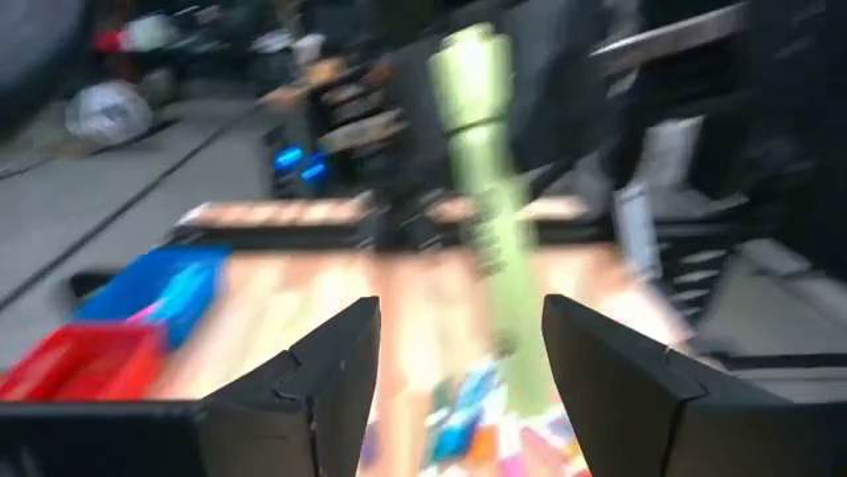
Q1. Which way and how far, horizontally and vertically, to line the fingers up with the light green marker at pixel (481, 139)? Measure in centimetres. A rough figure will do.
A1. Right by 1 centimeter and up by 4 centimeters.

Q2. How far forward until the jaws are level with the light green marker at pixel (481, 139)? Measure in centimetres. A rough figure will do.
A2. Approximately 3 centimeters.

